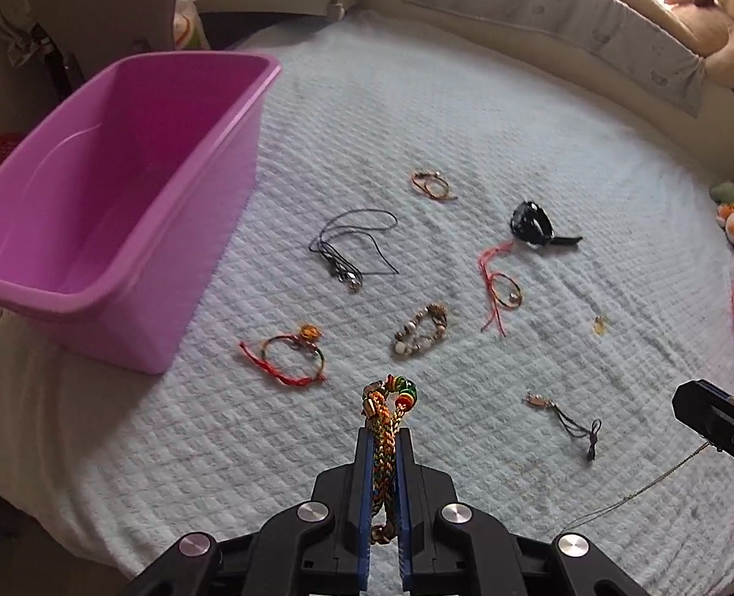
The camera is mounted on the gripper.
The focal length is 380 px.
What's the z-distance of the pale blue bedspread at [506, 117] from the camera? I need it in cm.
About 73.7 centimetres from the camera.
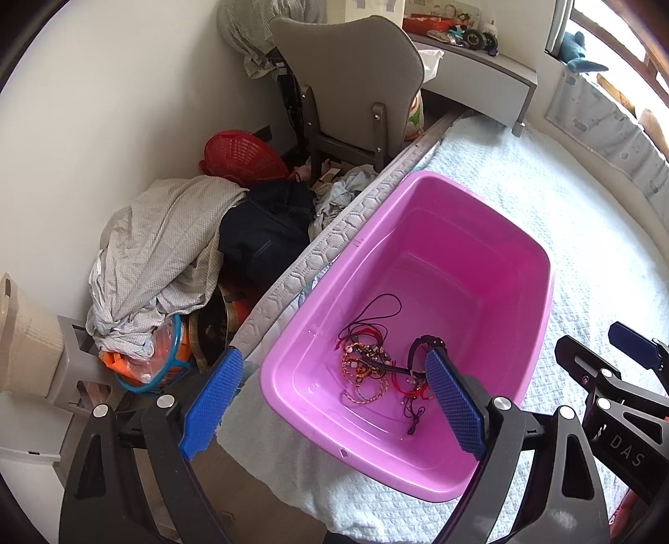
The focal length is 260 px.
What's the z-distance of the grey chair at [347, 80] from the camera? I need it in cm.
About 53.5 centimetres from the camera.
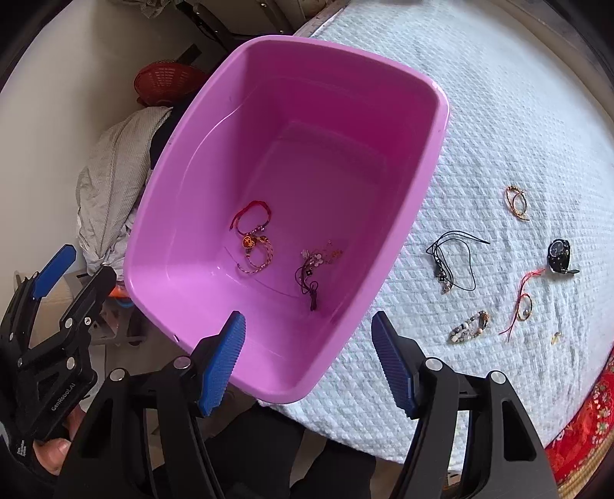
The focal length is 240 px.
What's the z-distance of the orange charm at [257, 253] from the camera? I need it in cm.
About 38.2 centimetres from the camera.
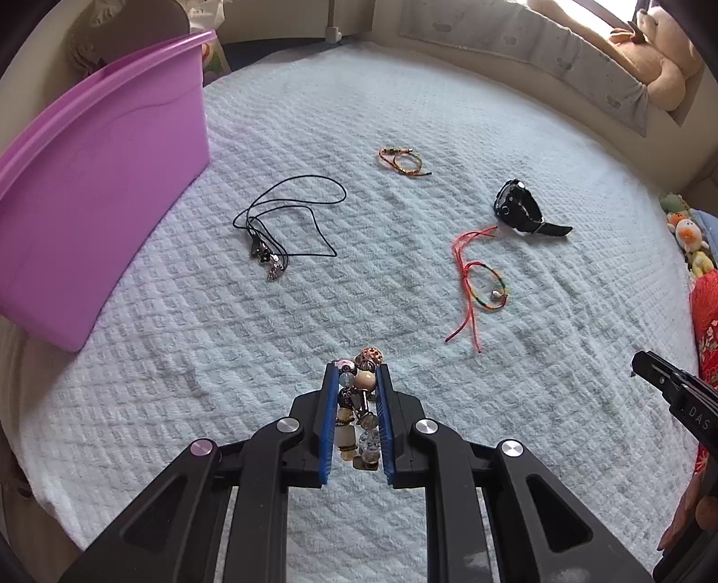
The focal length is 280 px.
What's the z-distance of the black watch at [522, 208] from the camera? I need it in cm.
About 28.3 centimetres from the camera.
